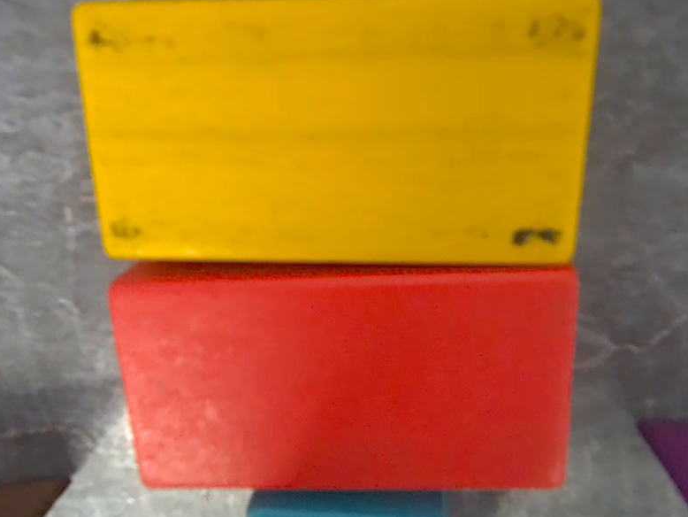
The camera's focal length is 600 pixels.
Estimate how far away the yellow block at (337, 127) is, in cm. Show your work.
Real size: about 6.0 cm
Opposite edges: (87, 127), (587, 127)
Size in pixels = 587 - 87 = 500 px
Depth = focal length * real size / size in pixels = 600 * 6.0 / 500 = 7.2 cm
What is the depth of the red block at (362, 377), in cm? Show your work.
Real size: about 6.0 cm
Opposite edges: (122, 375), (571, 380)
Size in pixels = sqrt((571 - 122)^2 + (380 - 375)^2) = 449 px
Depth = focal length * real size / size in pixels = 600 * 6.0 / 449 = 8.0 cm
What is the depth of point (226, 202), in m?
0.075
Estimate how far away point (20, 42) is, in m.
0.085
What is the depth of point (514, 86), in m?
0.068
